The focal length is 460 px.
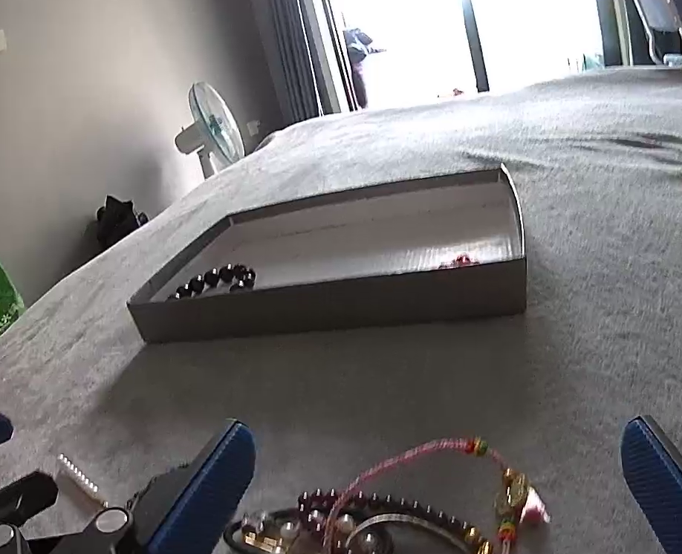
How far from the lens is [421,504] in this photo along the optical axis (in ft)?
0.516

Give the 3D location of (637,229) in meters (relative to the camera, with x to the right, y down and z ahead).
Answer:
(0.216, -0.038, 0.286)

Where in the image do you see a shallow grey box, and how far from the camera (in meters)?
(334, 310), 0.281 meters

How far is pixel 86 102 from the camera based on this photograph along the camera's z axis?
1545 mm

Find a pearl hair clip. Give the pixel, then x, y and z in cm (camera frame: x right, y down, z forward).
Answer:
(78, 478), at (-15.5, 10.8, 21.0)

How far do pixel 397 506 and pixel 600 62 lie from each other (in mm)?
2742

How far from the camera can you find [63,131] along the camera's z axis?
4.798 feet

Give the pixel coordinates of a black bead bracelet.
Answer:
(213, 281)

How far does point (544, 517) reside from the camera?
0.431 ft

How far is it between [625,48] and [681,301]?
245.7 cm

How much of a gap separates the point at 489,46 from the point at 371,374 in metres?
2.798

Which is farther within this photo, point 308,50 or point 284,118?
point 284,118

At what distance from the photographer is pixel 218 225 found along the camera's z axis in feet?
1.556

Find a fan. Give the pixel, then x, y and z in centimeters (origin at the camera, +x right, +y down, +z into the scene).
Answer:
(212, 120), at (-58.1, -67.2, 186.3)

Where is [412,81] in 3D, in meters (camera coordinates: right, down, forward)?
(0.441, -1.339, 2.897)

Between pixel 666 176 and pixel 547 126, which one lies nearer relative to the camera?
pixel 666 176

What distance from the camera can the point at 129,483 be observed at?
0.203 metres

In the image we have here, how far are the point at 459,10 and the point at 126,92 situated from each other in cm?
196.5

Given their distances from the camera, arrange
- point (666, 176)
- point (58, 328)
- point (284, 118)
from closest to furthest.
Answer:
point (666, 176) < point (58, 328) < point (284, 118)

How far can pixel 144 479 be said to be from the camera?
0.204 metres

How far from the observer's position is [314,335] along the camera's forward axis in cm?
28.9
